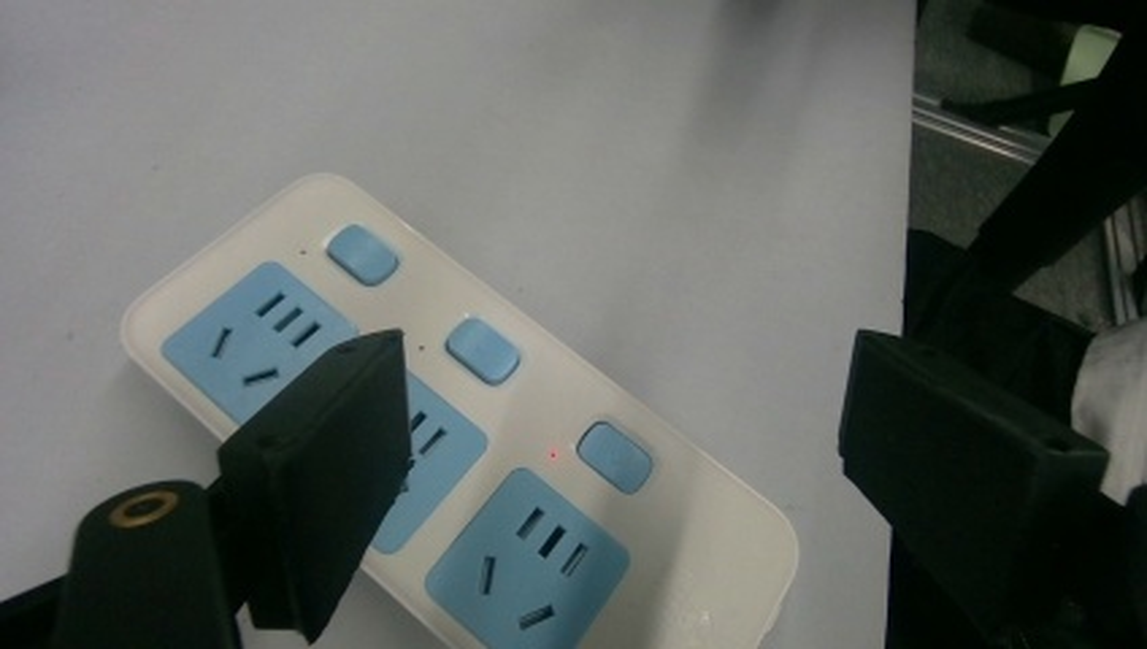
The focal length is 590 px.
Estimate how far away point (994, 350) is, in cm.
31.8
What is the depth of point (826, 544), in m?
0.172
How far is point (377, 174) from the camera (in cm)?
20.3
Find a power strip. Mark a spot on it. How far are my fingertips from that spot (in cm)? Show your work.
Where the fingertips would meet: pixel (623, 363), depth ≈ 11.4 cm
Power strip: pixel (574, 534), depth ≈ 13.4 cm
Ahead = object depth - fingertip depth = 13.4 - 11.4 = 2.0 cm
Right of the fingertips ≈ -0.9 cm
Down from the fingertips ≈ 4.0 cm
Distance = √(ahead² + right² + down²) = √(2.0² + (-0.9)² + 4.0²) = 4.6 cm
